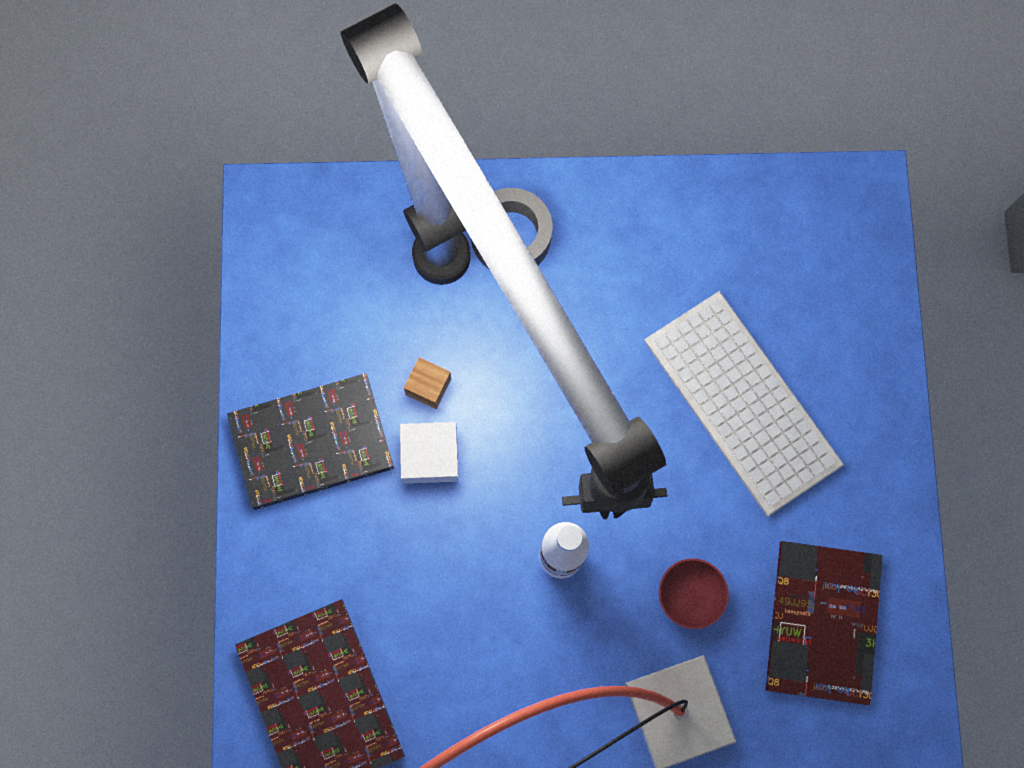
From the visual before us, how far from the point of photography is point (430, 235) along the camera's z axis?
1.841 meters

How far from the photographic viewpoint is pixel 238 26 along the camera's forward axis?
2912 millimetres

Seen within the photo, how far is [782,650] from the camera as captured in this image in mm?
1904

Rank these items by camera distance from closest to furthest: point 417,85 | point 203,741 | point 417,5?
1. point 417,85
2. point 203,741
3. point 417,5

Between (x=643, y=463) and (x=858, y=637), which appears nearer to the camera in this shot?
(x=643, y=463)

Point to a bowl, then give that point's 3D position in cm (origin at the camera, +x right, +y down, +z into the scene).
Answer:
(693, 593), at (24.8, 28.6, 192.9)

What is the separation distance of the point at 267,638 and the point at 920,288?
5.098 ft

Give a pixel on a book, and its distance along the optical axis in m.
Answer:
(310, 441), 1.947 m

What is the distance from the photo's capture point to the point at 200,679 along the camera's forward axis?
2.623 meters

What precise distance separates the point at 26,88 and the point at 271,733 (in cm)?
161.3

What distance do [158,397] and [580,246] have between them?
1075 mm

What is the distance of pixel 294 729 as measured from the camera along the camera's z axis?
6.130ft

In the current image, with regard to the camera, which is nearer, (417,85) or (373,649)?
(417,85)

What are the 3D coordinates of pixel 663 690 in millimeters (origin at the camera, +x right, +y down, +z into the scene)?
(201, 407, 1876)

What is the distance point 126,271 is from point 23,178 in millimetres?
292

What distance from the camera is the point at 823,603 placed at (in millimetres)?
1918

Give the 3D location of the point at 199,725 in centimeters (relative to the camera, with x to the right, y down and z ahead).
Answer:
(-57.6, 63.0, 260.5)

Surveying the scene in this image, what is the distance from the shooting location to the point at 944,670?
75.35 inches

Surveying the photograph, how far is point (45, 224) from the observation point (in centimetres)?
281.4
